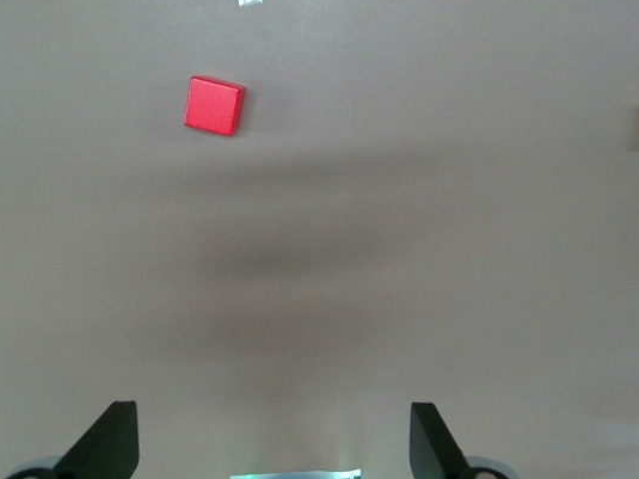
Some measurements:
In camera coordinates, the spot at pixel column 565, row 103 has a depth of 20.3 inches.
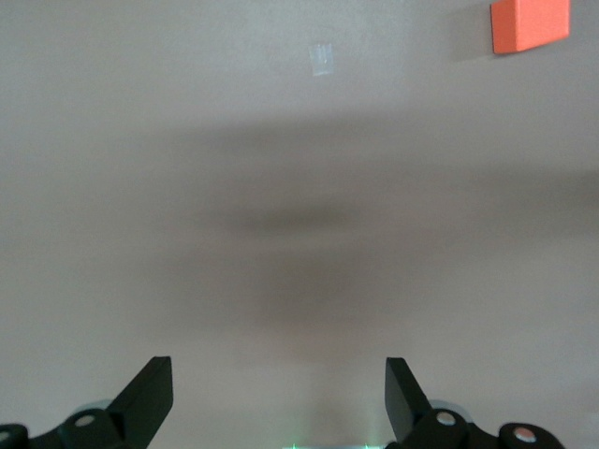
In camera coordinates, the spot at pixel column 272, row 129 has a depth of 16.8 inches.
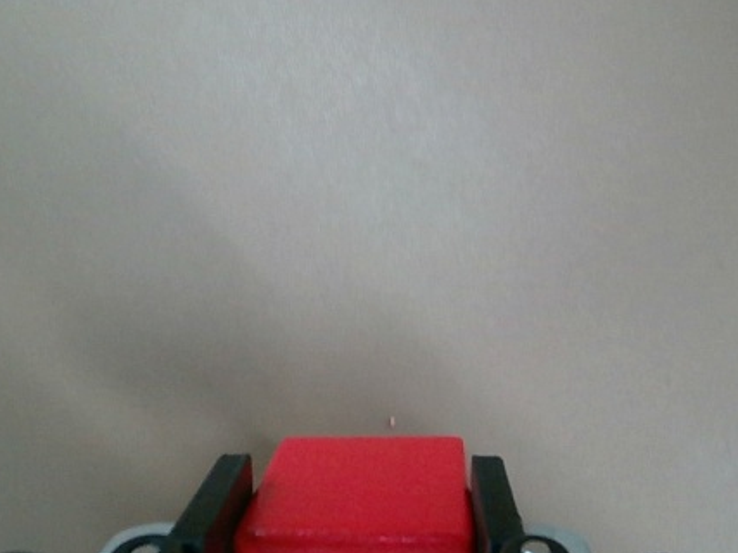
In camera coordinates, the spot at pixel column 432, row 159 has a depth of 10.5 inches.
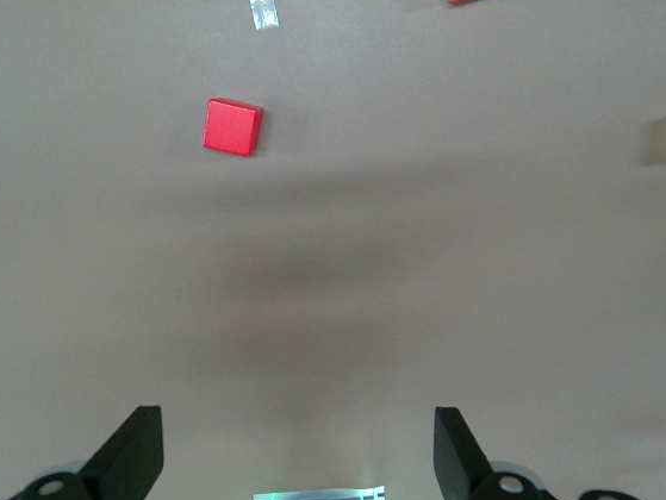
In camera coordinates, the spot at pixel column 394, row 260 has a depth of 22.3 inches.
